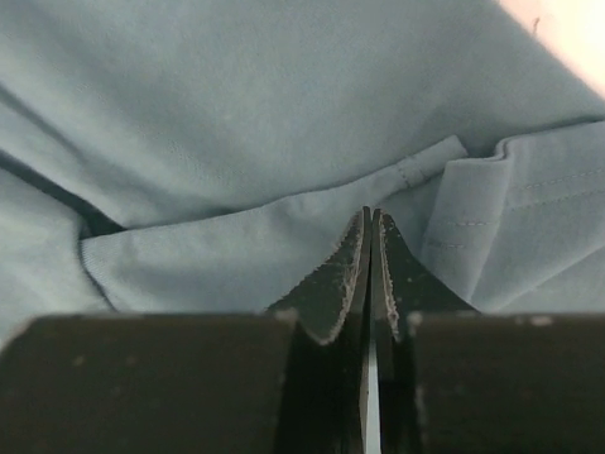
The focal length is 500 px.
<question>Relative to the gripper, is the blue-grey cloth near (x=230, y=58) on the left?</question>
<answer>Yes.</answer>
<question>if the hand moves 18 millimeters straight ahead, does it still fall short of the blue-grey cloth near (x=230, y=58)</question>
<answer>Yes.</answer>
